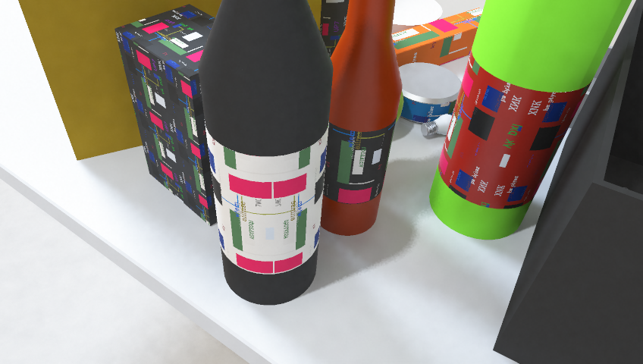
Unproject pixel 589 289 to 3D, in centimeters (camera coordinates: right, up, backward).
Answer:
(15.6, -6.2, -28.8)

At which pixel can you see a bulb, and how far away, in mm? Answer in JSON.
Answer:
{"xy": [437, 126], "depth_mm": 537}

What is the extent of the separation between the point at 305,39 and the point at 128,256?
0.25 meters

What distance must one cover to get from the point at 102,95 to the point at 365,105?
0.26m

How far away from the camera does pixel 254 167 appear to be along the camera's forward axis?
285 mm

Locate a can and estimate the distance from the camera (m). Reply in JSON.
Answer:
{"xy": [428, 92], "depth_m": 0.551}

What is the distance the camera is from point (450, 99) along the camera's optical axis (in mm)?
547

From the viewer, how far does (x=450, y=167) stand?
0.42 metres

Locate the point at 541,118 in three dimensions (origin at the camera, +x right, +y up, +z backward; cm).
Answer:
(15.6, 4.5, -35.3)

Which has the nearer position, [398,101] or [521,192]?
[398,101]

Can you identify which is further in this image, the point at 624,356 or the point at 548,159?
the point at 548,159

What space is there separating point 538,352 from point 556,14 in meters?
0.22

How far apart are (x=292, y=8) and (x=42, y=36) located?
265 mm

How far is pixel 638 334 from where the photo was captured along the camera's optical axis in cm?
28.9

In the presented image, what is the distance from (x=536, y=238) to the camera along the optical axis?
1.327ft

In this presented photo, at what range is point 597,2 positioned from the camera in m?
0.29

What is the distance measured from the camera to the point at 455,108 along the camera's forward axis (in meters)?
0.41

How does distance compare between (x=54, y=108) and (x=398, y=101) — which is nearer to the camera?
(x=398, y=101)

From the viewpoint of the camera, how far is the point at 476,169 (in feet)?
1.31
